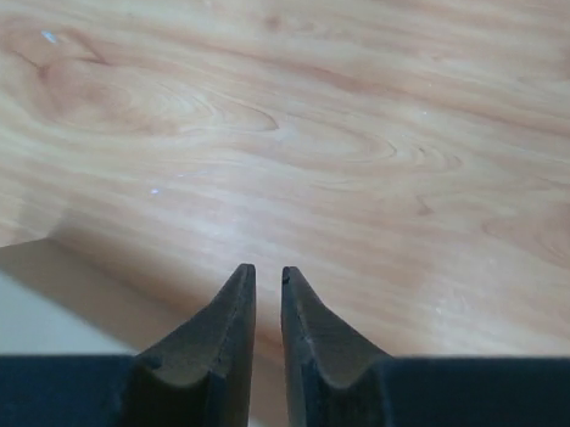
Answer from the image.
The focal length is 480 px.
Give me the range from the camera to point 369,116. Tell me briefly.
239 mm, roughly.
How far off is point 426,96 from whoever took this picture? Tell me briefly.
About 232 mm from the camera.
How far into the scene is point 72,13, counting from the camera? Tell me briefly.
Approximately 271 mm.
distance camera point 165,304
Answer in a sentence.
The camera is 276 mm from point 165,304.
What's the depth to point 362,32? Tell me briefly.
Roughly 236 mm from the viewpoint.
